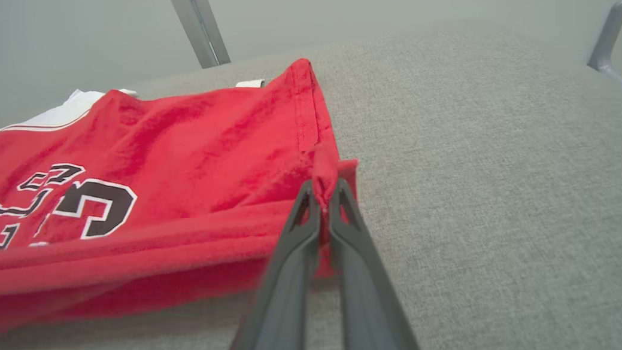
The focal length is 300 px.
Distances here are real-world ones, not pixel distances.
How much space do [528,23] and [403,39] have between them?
554 mm

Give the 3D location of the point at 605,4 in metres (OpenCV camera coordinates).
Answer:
(0.704, -0.407, 0.648)

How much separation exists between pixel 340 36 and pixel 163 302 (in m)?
0.666

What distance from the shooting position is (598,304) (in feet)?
0.440

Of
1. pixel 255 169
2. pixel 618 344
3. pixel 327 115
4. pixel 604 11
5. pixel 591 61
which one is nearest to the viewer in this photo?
pixel 618 344

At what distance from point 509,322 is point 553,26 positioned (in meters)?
0.858

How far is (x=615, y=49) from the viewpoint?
0.723 metres

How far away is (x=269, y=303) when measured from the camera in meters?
0.062

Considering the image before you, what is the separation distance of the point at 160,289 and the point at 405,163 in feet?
0.548

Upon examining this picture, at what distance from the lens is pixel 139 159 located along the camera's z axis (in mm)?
235

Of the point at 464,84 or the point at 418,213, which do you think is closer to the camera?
the point at 418,213

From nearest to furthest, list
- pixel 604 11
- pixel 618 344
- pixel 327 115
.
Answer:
1. pixel 618 344
2. pixel 327 115
3. pixel 604 11

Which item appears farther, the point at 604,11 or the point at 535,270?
the point at 604,11

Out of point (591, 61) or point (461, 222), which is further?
point (591, 61)

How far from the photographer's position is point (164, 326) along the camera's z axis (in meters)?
0.156

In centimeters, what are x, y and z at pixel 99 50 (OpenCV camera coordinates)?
(-48.4, -28.5, 65.8)

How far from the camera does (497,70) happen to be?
0.274m

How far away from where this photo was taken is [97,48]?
0.654 m

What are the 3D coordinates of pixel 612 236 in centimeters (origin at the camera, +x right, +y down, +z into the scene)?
(16.3, 3.3, 15.3)

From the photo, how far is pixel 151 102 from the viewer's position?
28.7 centimetres

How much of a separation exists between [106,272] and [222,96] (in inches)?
7.64

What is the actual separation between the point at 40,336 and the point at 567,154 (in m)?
0.344

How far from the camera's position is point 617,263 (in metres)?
0.144
